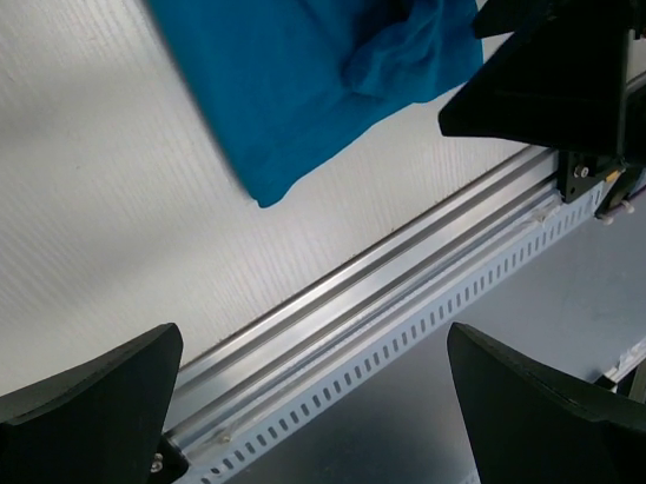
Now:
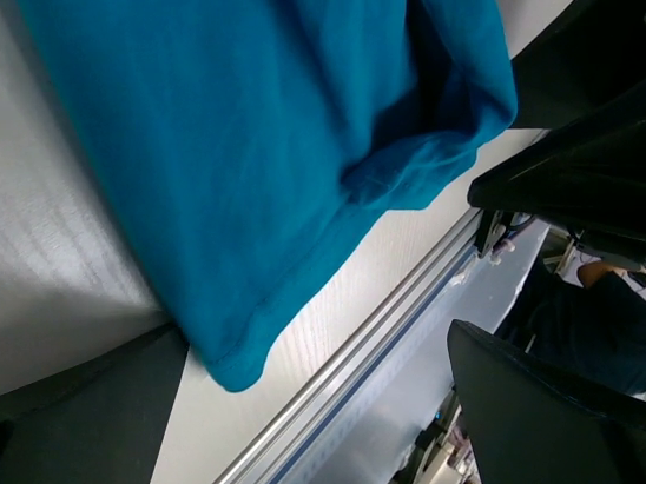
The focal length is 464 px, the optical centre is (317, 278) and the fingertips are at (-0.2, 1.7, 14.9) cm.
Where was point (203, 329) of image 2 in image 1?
[231, 145]
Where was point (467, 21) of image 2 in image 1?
out of view
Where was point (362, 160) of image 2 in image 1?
[352, 58]
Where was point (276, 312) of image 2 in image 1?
[292, 156]
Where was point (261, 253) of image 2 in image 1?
[274, 111]
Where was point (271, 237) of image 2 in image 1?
[281, 101]
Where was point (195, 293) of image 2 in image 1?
[227, 123]
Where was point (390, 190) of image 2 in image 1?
[371, 76]
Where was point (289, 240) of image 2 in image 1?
[297, 108]
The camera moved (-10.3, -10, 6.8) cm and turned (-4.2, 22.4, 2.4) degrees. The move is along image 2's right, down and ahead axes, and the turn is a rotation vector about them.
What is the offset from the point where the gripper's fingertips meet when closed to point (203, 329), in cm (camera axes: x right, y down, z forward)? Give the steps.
Same point in image 1: (231, 145)
Lens distortion: small
Without the rotation = (231, 145) rotated by (4.2, -22.4, -2.4) degrees = (3, 88)
Parallax in y = 88 - 329 = -241 px
Pixels from centre = 88 - 278 = -190 px
Depth = (focal length * move down - pixels from centre * move ahead) / parallax = (464 * (-10) - (-190) * 6.8) / (-241) = (-4640 - (-1292)) / (-241) = -3348 / (-241) = 13.9 cm
Right of the camera = (x - centre x) * depth / focal length = (203 - 317) * 13.9 / 464 = -3.4 cm
Down from the camera = (y - centre y) * depth / focal length = (329 - 278) * 13.9 / 464 = 1.5 cm
Offset = (right, down, depth) - fingertips = (-3.4, 1.5, 13.9) - (-0.2, 1.7, 14.9) = (-3.2, -0.2, -1.0) cm
Would the fingertips close on that exact spot? maybe
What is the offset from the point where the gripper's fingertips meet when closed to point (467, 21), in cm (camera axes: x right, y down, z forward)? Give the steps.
Same point in image 1: out of view, so can't triangulate
Depth by eye: about 13.0 cm
Right of the camera = (x - centre x) * depth / focal length = (467 - 317) * 13.0 / 464 = 4.2 cm
Down from the camera = (y - centre y) * depth / focal length = (21 - 278) * 13.0 / 464 = -7.2 cm
Offset = (right, down, depth) - fingertips = (4.2, -7.2, 13.0) - (-0.2, 1.7, 14.9) = (4.4, -8.9, -1.9) cm
Would the fingertips close on that exact spot? no
